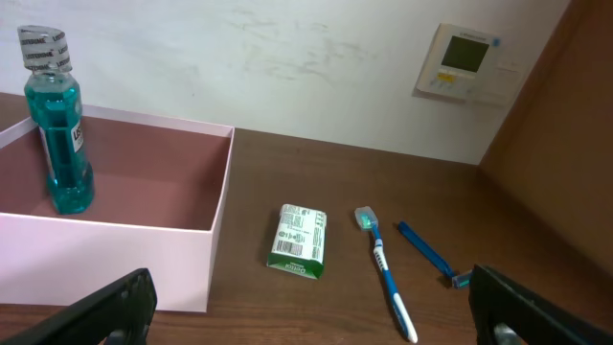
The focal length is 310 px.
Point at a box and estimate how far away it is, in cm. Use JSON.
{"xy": [175, 214], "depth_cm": 36.1}
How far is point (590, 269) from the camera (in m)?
0.45
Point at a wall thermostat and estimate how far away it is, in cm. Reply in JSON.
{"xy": [461, 61], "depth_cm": 58.9}
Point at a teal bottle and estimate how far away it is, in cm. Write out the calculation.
Location: (52, 89)
Edge pixels: (42, 27), (71, 213)
Span in the image = √((71 - 42)² + (213 - 27)²) = 188 px
Actual span ≈ 17.9 cm
Depth = focal length × actual span / span in the image = 310 × 17.9 / 188 = 29.5 cm
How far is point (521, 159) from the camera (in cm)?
63.2
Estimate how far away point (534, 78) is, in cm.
61.6
